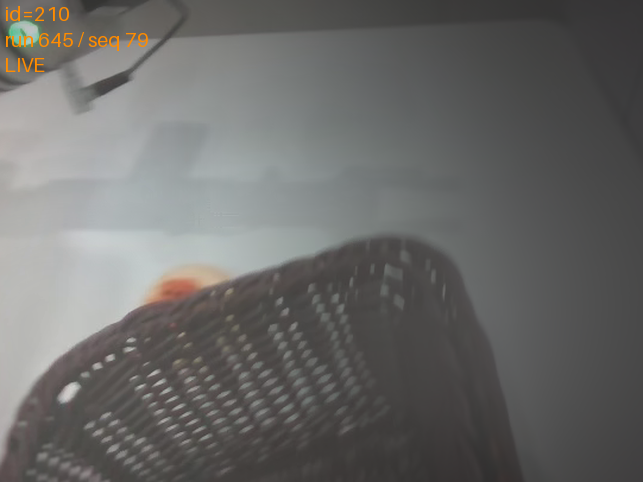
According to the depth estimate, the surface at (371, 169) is 0.565 m from the camera.
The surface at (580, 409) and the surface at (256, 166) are 0.300 m apart.
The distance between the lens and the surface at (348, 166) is 0.567 m.
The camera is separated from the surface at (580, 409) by 0.401 m.
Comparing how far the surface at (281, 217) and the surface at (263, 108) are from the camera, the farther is the surface at (263, 108).
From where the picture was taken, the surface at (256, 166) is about 0.570 m away.
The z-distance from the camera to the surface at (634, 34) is 0.534 m.
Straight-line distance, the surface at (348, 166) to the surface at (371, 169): 0.018 m.
